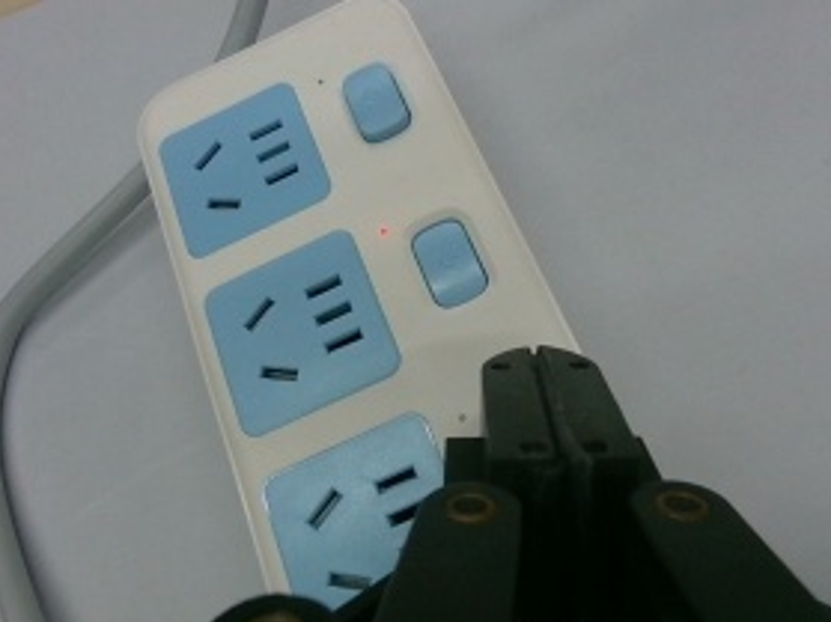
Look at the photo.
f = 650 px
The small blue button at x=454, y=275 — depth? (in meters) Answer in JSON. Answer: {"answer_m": 0.128}
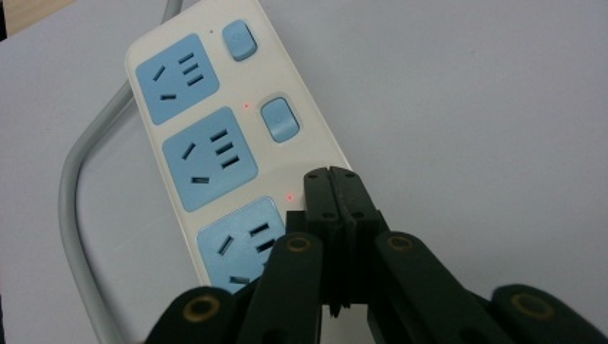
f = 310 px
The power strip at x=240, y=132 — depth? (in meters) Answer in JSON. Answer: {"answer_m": 0.126}
